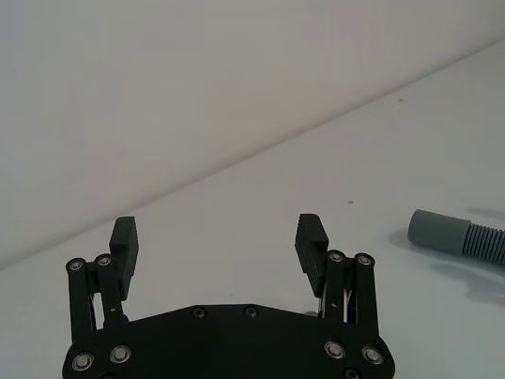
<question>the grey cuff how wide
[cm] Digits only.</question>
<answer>2.6</answer>
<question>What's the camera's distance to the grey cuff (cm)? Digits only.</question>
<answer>27.4</answer>
